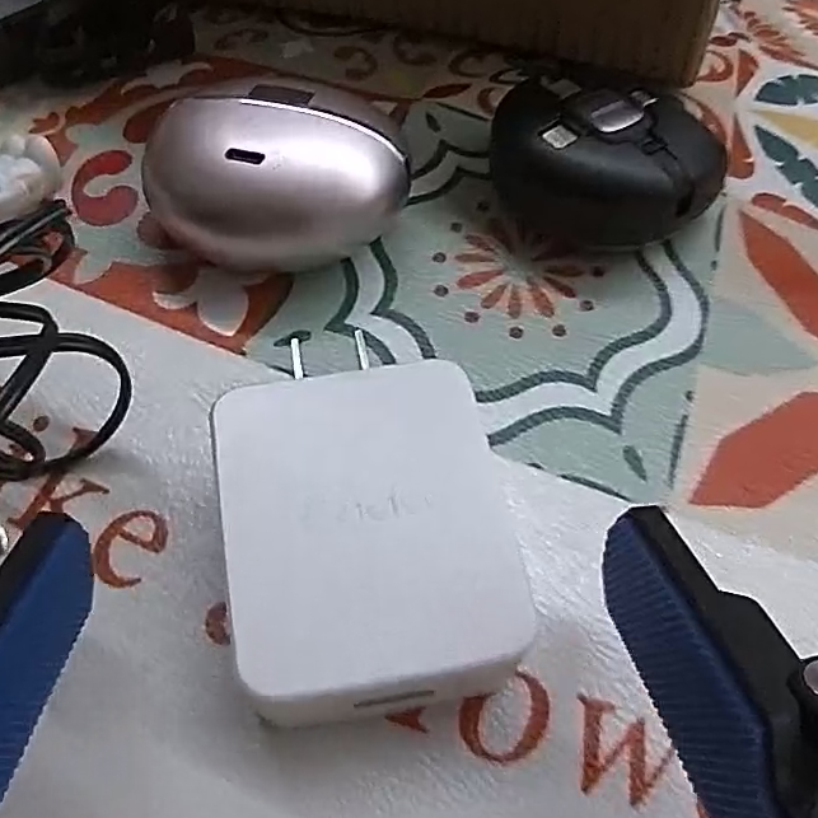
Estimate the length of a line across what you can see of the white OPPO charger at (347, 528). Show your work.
Real size: about 4.3 cm
Opposite edges: (223, 553), (504, 498)
Size in pixels = sqrt((504 - 223)^2 + (553 - 498)^2) = 286 px
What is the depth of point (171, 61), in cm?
24.1
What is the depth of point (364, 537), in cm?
11.3
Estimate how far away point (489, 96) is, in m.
0.220
